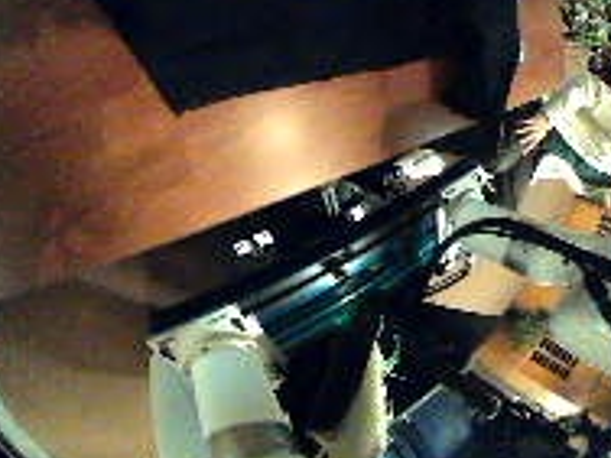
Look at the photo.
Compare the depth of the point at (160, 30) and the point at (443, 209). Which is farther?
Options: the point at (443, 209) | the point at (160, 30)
the point at (443, 209)

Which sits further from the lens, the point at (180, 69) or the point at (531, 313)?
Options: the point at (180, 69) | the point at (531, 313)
the point at (531, 313)

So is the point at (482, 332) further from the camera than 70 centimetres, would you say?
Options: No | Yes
No

